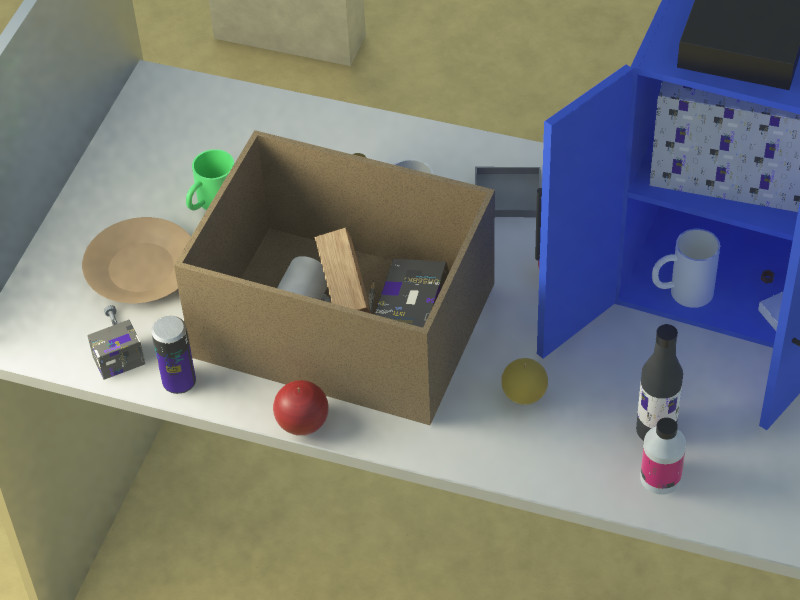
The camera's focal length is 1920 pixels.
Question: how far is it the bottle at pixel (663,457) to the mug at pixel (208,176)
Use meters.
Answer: 0.96 m.

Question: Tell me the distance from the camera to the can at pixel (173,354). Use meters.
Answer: 2.89 m.

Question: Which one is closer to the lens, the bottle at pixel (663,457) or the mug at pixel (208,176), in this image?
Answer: The bottle.

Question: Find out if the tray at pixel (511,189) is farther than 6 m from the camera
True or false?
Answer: False.

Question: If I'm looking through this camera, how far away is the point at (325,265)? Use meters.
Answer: 2.98 m.

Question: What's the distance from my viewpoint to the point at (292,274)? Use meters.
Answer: 3.02 m.

